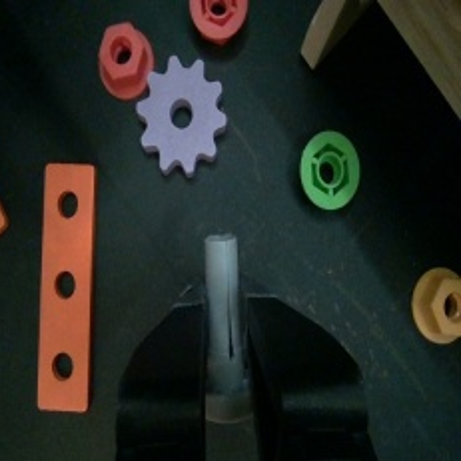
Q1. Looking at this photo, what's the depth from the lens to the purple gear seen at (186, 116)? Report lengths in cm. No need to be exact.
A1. 21 centimetres

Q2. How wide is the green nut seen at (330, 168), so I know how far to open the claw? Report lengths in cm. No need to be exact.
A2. 4 centimetres

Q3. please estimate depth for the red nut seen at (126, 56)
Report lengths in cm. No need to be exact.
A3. 21 centimetres

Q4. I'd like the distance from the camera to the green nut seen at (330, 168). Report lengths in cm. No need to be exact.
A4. 19 centimetres

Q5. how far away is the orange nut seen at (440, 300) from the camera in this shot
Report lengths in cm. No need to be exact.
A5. 18 centimetres

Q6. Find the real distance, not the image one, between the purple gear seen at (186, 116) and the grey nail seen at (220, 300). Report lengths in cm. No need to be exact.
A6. 12 centimetres

